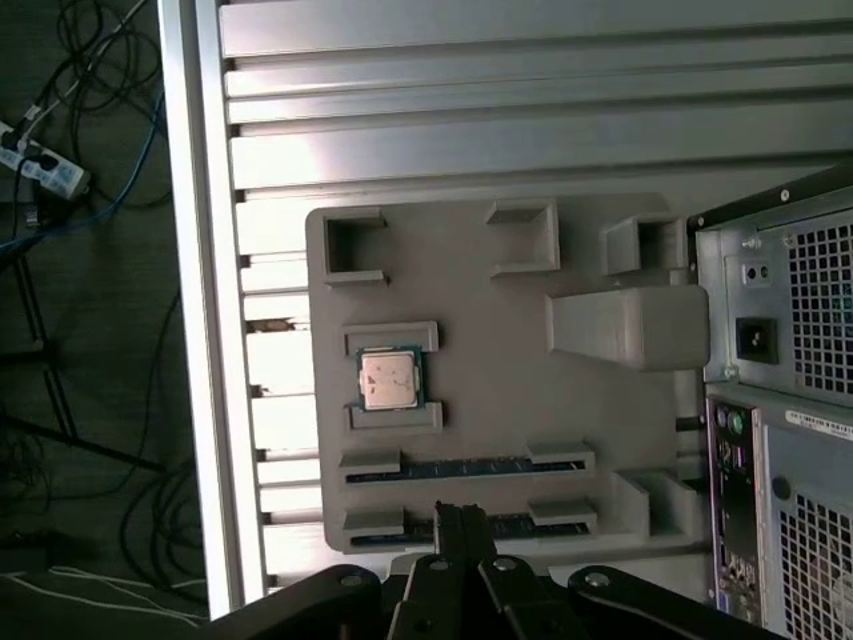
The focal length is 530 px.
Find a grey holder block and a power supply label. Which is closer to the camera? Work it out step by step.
Grey holder block: pixel (649, 327), depth ~ 17.9 cm
Power supply label: pixel (797, 419), depth ~ 23.9 cm
Comparison: 17.9 < 23.9
Answer: grey holder block
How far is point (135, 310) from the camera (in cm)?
115.0
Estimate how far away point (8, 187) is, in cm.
106.8
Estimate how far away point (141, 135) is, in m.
1.136
